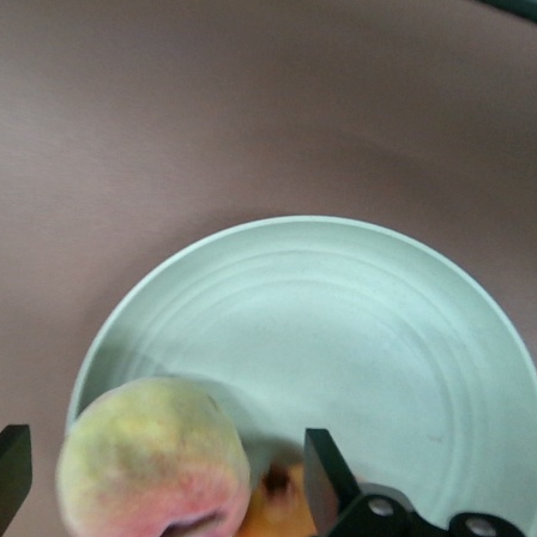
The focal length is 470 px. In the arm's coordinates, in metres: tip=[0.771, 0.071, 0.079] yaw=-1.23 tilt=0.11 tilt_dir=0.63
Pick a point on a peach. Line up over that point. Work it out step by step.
Peach: at (155, 465)
Where the gripper would land: (179, 405)
Offset right in the picture ~ -0.009 m
Offset up in the picture ~ -0.019 m
Picture right, in the arm's axes = (cos(yaw), sin(yaw)) = (cos(-1.23), sin(-1.23)) = (0.334, -0.942)
Picture up, in the arm's axes = (-sin(yaw), cos(yaw)) = (0.942, 0.334)
Move = offset right * picture right + offset up * picture up = -0.009 * (0.334, -0.942) + (-0.019) * (0.942, 0.334) = (-0.021, 0.002) m
Target = tip + move = (0.771, 0.071) + (-0.021, 0.002) = (0.750, 0.073) m
Length of the move = sqrt((-0.021)**2 + 0.002**2) = 0.021 m
Already lined up (within 0.02 m)? 0.021 >= 0.02, so no
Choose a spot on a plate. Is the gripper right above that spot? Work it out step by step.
Plate: at (333, 324)
Where the gripper would land: (179, 405)
Offset right in the picture ~ 0.077 m
Offset up in the picture ~ 0.030 m
Picture right, in the arm's axes = (cos(yaw), sin(yaw)) = (cos(-1.23), sin(-1.23)) = (0.334, -0.942)
Picture up, in the arm's axes = (-sin(yaw), cos(yaw)) = (0.942, 0.334)
Move = offset right * picture right + offset up * picture up = 0.077 * (0.334, -0.942) + 0.030 * (0.942, 0.334) = (0.054, -0.063) m
Target = tip + move = (0.771, 0.071) + (0.054, -0.063) = (0.825, 0.008) m
Length of the move = sqrt(0.054**2 + (-0.063)**2) = 0.083 m
Lined up (within 0.02 m)? 0.083 >= 0.02, so no
